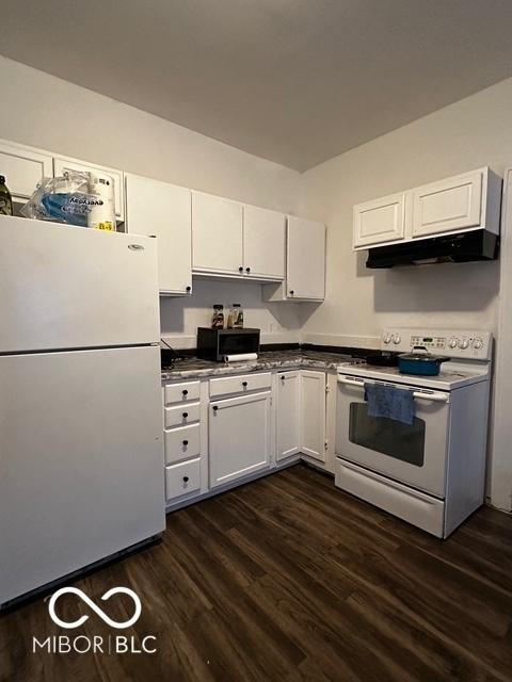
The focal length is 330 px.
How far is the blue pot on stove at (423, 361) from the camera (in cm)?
197.5
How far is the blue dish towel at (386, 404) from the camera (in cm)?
194.9
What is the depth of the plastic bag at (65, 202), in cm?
154.7
